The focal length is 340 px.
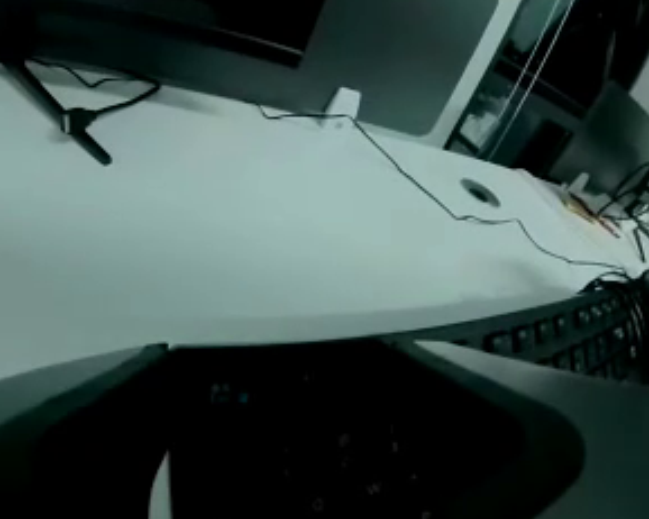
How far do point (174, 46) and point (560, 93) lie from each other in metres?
1.23

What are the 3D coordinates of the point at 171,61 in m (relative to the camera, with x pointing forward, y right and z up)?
(0.325, -0.178, 0.226)

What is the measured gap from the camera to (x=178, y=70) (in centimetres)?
33.6

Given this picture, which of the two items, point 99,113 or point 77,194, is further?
point 99,113

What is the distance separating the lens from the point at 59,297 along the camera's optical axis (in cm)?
15.7

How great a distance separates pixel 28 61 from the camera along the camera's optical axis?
271 mm

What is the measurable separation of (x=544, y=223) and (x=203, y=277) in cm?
51.8

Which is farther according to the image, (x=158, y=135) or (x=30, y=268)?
(x=158, y=135)

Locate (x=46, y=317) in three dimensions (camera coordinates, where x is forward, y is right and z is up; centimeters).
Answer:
(14.8, -14.3, -3.8)

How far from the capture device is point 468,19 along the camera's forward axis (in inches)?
14.17

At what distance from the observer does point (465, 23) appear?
1.199ft

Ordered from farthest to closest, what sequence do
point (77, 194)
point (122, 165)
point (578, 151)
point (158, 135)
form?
point (578, 151) → point (158, 135) → point (122, 165) → point (77, 194)

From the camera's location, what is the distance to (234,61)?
344 millimetres

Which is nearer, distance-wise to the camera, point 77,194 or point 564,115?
point 77,194

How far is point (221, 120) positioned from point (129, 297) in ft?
0.81

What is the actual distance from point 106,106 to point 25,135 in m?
0.09

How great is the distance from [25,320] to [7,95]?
0.856 feet

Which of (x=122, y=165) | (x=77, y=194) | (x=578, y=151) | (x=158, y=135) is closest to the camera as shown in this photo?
(x=77, y=194)

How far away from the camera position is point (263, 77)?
0.37 m

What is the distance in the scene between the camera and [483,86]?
0.80 meters

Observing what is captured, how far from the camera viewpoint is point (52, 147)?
0.21 meters

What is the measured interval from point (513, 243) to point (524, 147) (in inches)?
35.07

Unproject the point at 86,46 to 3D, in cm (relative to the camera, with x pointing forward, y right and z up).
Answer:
(27.9, -27.3, 23.4)
